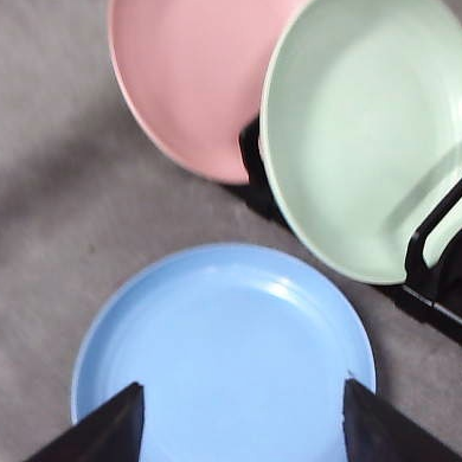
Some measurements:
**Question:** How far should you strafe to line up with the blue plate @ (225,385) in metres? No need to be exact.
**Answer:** Left: 0.01m

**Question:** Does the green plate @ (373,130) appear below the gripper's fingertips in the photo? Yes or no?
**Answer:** No

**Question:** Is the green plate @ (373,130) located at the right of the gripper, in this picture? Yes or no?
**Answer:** Yes

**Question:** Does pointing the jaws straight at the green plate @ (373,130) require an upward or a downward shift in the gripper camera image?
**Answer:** Up

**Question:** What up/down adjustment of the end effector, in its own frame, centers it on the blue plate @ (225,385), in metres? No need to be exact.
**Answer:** Down: 0.14m

